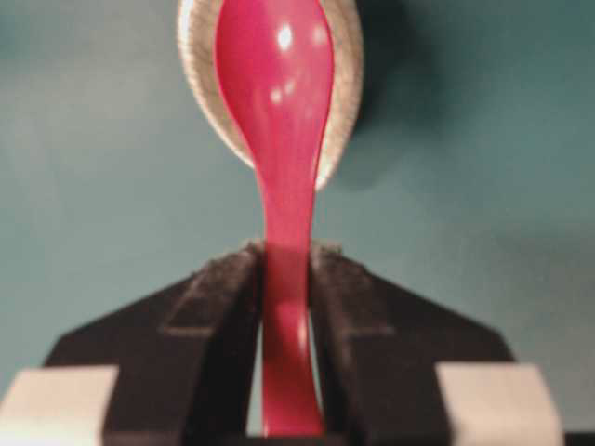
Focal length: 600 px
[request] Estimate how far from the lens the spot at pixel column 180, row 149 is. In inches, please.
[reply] 9.6 inches.
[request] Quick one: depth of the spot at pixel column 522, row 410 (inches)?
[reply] 2.8 inches.
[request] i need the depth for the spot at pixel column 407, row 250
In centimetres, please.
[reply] 23.3 centimetres.
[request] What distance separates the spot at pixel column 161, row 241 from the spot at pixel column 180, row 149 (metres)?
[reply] 0.040 metres.
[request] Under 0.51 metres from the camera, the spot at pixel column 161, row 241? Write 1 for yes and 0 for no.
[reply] 1
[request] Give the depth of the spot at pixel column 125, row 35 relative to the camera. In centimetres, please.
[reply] 23.8 centimetres.
